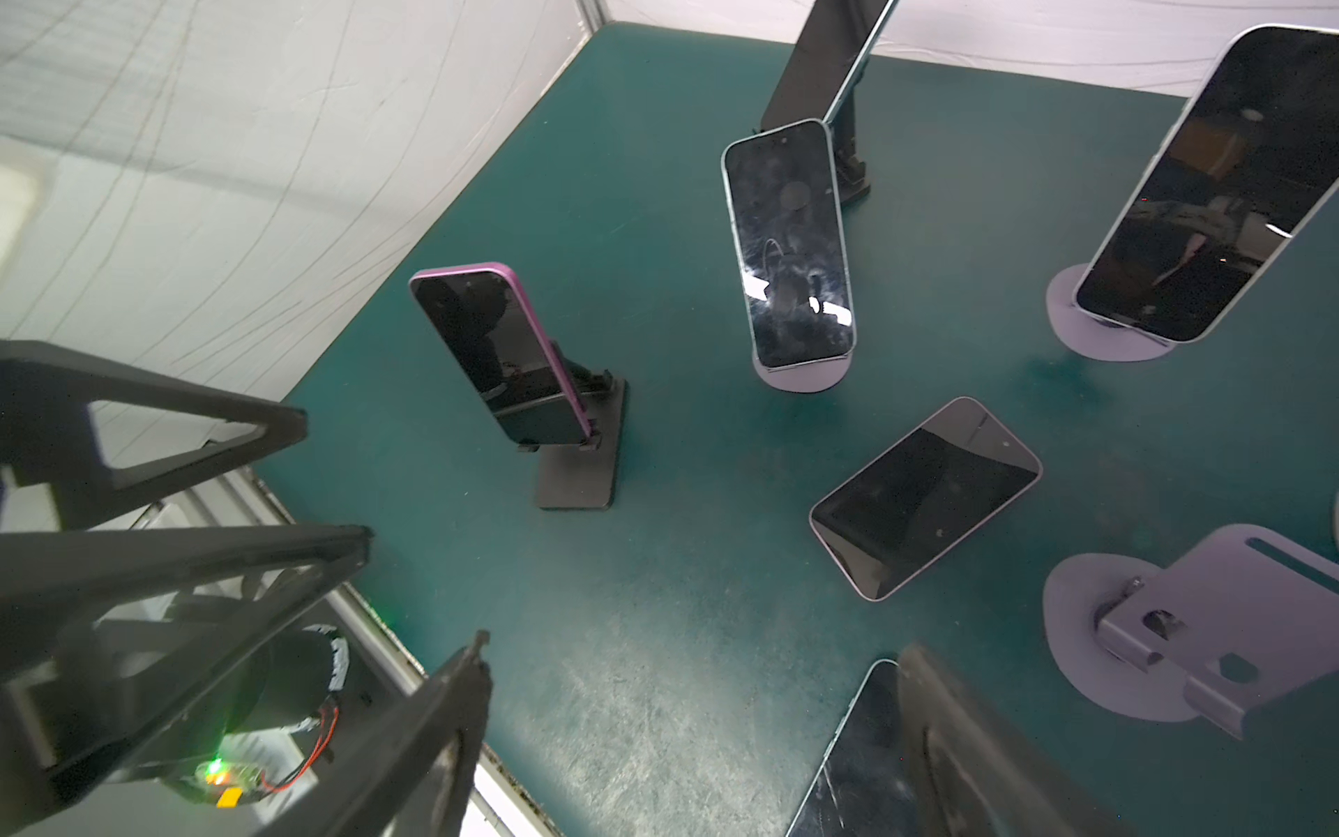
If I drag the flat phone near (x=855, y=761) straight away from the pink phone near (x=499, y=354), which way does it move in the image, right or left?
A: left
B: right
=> B
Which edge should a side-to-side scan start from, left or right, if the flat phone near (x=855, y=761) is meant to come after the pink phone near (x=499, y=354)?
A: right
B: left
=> B
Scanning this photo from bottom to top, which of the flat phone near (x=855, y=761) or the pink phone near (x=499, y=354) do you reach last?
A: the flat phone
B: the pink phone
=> B
